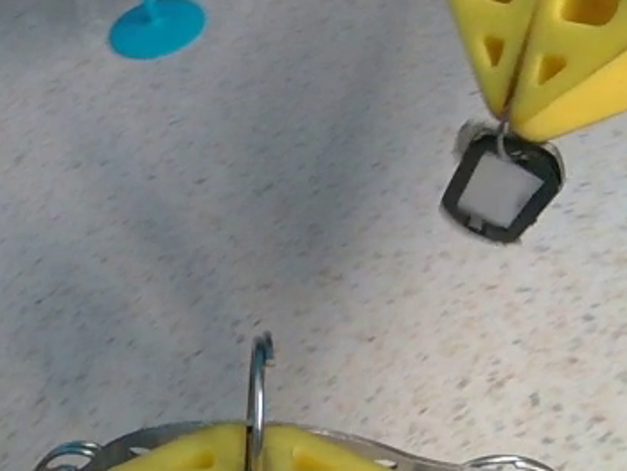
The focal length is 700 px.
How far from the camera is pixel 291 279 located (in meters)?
0.350

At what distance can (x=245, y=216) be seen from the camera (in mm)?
380

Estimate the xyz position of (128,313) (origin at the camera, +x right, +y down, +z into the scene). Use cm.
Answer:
(-9.3, 3.9, 34.7)

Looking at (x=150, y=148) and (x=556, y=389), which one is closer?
(x=556, y=389)

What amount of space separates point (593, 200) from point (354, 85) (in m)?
0.157

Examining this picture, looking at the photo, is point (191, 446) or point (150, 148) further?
point (150, 148)

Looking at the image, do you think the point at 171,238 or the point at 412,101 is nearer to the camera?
the point at 171,238

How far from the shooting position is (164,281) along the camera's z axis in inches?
14.08

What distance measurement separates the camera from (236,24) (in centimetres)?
49.6

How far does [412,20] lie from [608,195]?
0.186 m

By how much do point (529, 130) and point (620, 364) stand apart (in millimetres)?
196

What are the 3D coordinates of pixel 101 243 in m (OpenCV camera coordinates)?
(-0.117, 0.004, 0.378)

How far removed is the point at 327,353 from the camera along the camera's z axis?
0.322m

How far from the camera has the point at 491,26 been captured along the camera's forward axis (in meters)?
0.140

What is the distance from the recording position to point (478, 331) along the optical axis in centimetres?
32.0

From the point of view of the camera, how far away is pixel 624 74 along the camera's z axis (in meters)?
0.131

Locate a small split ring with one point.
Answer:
(256, 383)

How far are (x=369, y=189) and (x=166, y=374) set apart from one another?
0.477ft
